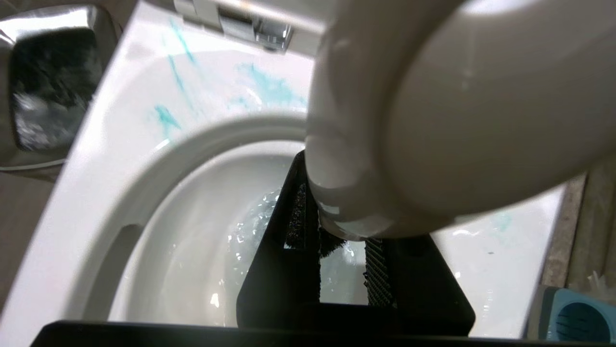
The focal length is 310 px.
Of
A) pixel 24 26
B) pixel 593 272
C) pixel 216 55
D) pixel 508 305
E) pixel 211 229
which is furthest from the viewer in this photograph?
pixel 593 272

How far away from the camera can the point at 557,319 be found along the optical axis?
46.1 cm

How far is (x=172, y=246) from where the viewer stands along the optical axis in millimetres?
327

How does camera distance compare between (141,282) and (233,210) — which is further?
(233,210)

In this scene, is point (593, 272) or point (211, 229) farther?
point (593, 272)

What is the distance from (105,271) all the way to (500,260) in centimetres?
31.7

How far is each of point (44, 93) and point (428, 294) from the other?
1.904 ft

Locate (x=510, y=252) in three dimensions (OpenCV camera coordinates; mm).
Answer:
(154, 61, 234)

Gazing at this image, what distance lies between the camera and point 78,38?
1.445 feet

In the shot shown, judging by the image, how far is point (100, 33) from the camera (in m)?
0.420

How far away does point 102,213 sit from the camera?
0.790 feet

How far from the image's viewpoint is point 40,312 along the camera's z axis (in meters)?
0.223

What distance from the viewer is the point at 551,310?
1.507 ft

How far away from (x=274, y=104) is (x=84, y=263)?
192mm

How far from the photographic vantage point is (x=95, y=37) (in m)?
0.434

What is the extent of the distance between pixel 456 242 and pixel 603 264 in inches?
23.28

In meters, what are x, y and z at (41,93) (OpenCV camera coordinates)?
(-0.388, -0.114, 0.443)
